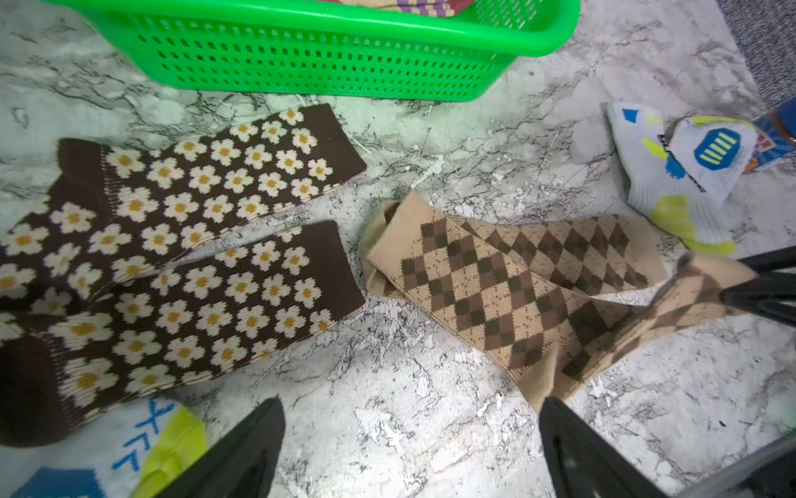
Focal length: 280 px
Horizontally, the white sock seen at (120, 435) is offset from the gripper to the left.
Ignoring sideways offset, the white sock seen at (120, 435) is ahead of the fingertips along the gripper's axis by three centimetres.
